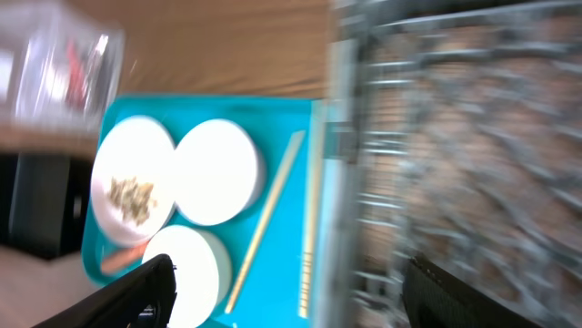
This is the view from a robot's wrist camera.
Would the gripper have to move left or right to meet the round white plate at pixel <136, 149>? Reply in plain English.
Looks like left.
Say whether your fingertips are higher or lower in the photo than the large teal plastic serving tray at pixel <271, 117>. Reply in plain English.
The fingertips are lower in the photo.
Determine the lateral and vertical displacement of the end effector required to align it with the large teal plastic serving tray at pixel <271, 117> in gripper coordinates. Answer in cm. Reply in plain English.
Go 2.3 cm to the left and 3.1 cm down.
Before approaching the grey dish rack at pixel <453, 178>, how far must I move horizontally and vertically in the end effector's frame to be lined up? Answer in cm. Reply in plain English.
The alignment correction needed for the grey dish rack at pixel <453, 178> in the tool frame is 15.3 cm to the right and 5.6 cm down.
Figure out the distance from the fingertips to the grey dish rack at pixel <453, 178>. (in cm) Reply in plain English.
Around 23.8 cm, I'd say.
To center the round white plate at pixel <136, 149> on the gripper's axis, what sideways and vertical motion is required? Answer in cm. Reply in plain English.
Aligning the claw with the round white plate at pixel <136, 149> in the gripper's own frame takes 23.8 cm to the left and 10.1 cm down.
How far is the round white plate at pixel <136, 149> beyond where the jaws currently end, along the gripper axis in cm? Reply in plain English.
That'd be 35.1 cm.
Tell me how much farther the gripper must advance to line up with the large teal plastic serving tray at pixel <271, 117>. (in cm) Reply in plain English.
Approx. 28.6 cm.
